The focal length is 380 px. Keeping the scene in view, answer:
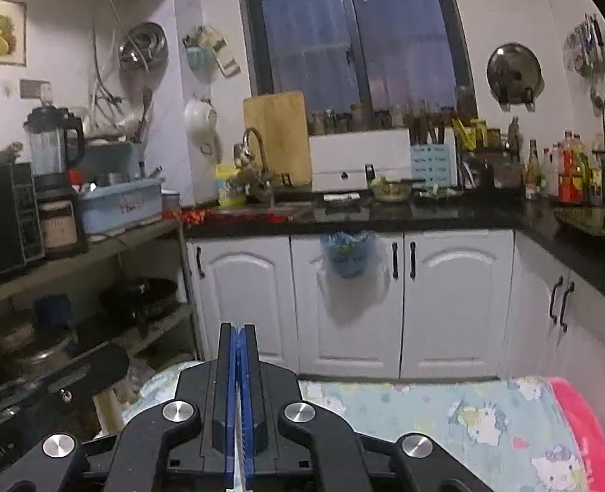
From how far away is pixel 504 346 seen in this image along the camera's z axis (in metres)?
1.266

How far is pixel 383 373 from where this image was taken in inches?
56.73

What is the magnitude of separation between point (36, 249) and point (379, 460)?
3.298 feet

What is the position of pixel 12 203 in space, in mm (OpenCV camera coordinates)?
(-676, -102, 699)

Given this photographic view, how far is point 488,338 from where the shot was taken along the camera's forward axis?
127.9 cm

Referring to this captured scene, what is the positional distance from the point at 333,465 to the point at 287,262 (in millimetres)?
1336

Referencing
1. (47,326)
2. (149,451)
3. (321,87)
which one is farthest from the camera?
(321,87)

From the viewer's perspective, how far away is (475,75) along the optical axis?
1561 mm

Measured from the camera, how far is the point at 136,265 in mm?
1544

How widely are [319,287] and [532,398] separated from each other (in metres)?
0.942

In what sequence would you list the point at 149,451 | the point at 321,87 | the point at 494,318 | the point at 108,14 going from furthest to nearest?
1. the point at 321,87
2. the point at 108,14
3. the point at 494,318
4. the point at 149,451

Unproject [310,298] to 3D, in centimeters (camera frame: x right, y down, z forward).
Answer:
(3.3, 19.5, 141.3)

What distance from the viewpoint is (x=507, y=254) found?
1.195m

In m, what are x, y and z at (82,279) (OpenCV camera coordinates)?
(-0.885, 0.142, 1.349)

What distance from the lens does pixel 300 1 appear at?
181.1cm

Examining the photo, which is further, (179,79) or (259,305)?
(179,79)

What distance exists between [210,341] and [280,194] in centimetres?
78.2

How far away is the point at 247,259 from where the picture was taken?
1.433 meters

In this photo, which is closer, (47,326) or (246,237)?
(47,326)

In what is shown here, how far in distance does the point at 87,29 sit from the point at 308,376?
1804 millimetres

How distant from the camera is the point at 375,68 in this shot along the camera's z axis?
179.1cm

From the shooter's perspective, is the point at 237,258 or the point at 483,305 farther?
the point at 237,258

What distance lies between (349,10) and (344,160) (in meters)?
0.838
